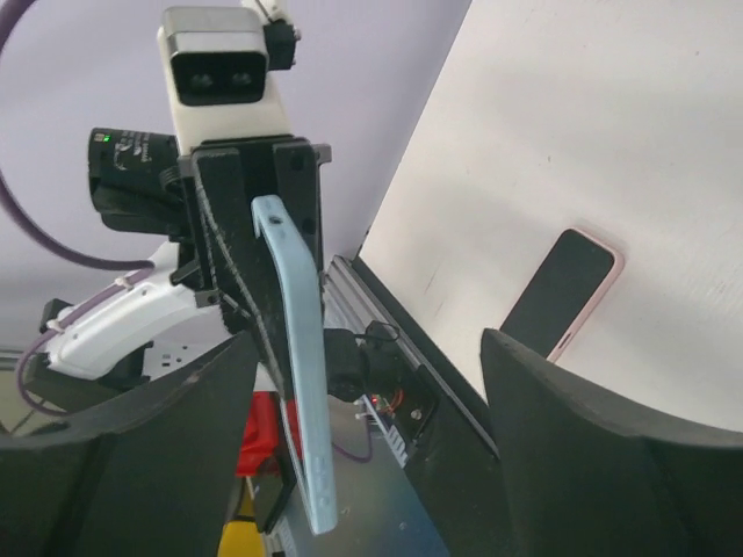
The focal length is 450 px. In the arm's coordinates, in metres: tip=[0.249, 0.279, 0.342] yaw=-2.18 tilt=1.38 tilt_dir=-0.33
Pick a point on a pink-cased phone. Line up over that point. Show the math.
Pink-cased phone: at (564, 290)
Spot straight below the gripper: right of the picture
Gap right in the picture ≈ -0.120 m
Gap up in the picture ≈ 0.115 m
Picture right, in the arm's axes = (cos(yaw), sin(yaw)) = (cos(-2.18), sin(-2.18)) = (-0.572, -0.820)
Picture up, in the arm's axes = (-sin(yaw), cos(yaw)) = (0.820, -0.572)
Move = gap right * picture right + gap up * picture up = -0.120 * (-0.572, -0.820) + 0.115 * (0.820, -0.572) = (0.163, 0.033) m
New position = tip + move = (0.249, 0.279) + (0.163, 0.033) = (0.412, 0.312) m
Length of the move = sqrt(0.163^2 + 0.033^2) = 0.166 m
Lined up already (within 0.02 m)? 0.166 >= 0.02, so no
